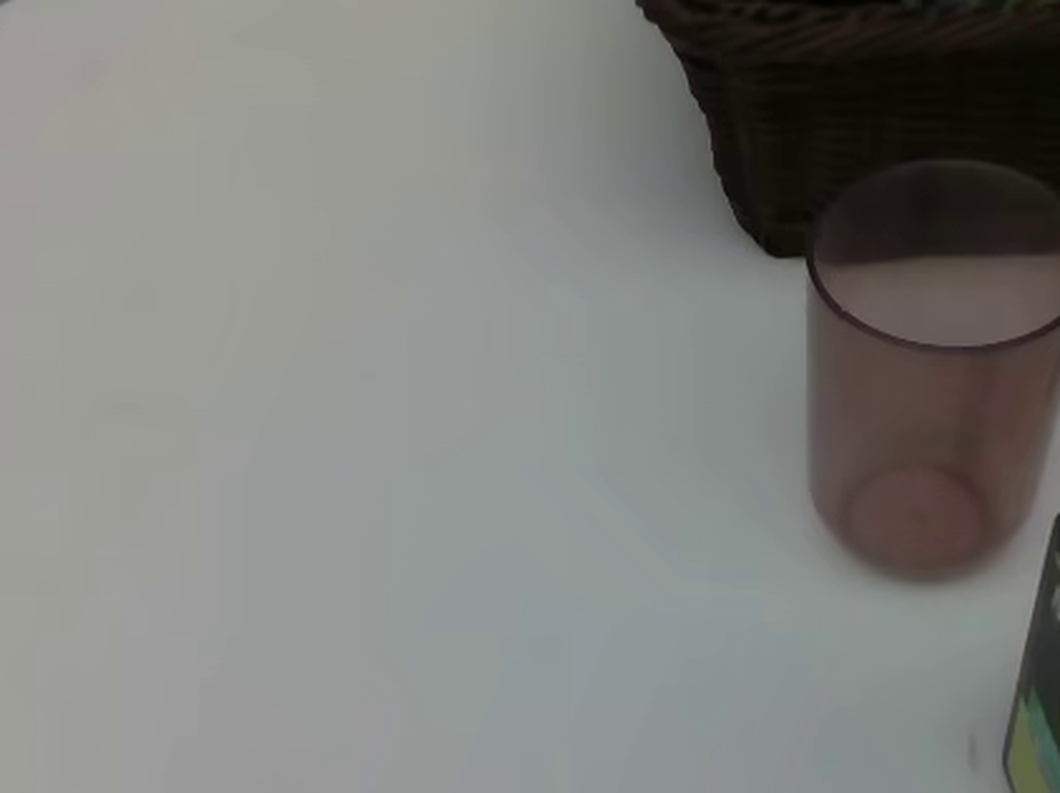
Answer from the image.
Would you mind estimating how wide the translucent pink cup at (950, 367) is? That'd be about 0.062 metres.
What is the real-world size of the translucent pink cup at (950, 367) at its longest? I'd guess 0.106 metres.
